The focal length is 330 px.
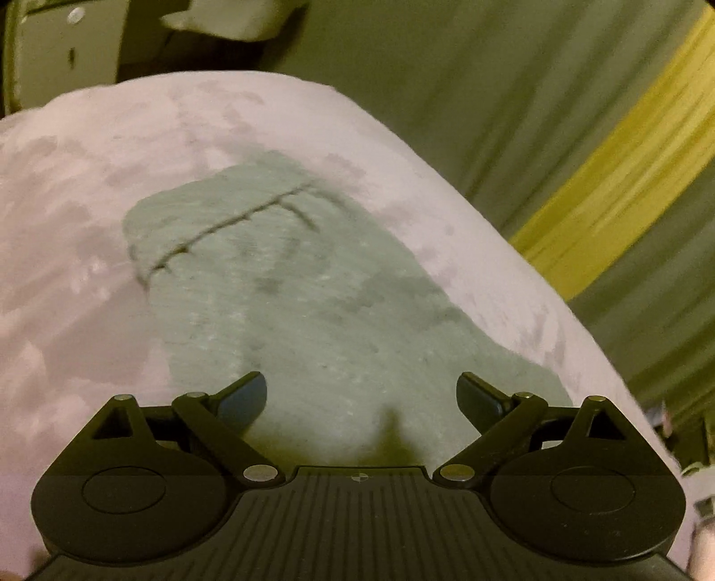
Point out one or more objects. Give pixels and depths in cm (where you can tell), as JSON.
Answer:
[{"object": "yellow strip", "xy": [626, 178], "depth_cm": 77.5}, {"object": "pink blanket", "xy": [67, 223]}]

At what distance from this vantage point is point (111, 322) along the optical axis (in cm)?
15.9

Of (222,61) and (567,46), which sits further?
(222,61)

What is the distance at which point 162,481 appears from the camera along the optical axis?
1.98 inches

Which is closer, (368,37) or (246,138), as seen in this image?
(246,138)

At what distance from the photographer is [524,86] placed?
0.823 m

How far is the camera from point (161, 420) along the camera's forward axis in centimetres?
7.8

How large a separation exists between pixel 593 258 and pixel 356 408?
3.704ft

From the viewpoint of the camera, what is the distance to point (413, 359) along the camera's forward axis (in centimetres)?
25.1

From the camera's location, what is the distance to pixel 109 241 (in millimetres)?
183

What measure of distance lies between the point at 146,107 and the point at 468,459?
41.1 cm

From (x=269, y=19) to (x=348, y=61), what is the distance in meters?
0.362

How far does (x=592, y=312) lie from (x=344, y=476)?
1.304 metres

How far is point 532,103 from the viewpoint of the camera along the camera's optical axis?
0.839 meters

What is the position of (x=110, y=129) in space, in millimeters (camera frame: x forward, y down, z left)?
(229, -163, 252)

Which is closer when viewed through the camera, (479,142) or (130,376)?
(130,376)

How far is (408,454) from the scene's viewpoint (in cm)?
20.6

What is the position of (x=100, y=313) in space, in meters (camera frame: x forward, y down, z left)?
(0.157, 0.011, 0.161)
